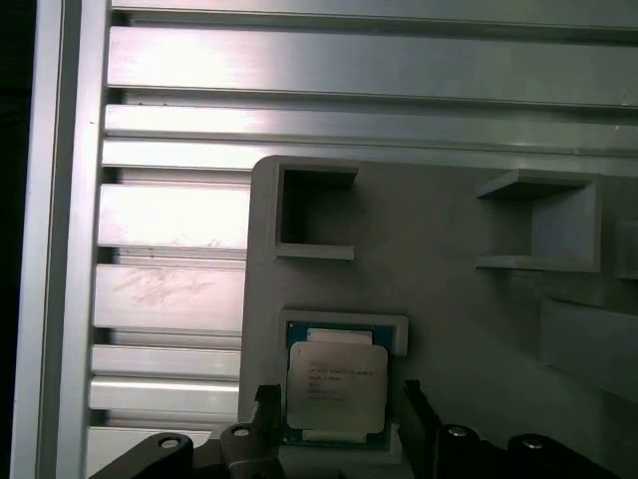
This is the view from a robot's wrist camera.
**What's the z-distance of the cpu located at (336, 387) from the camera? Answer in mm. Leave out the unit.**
171

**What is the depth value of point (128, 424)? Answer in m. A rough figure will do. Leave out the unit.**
0.19

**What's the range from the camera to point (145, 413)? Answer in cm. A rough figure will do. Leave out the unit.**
19

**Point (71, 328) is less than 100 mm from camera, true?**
no

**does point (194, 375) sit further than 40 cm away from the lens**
no

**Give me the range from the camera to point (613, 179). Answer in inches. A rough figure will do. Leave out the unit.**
7

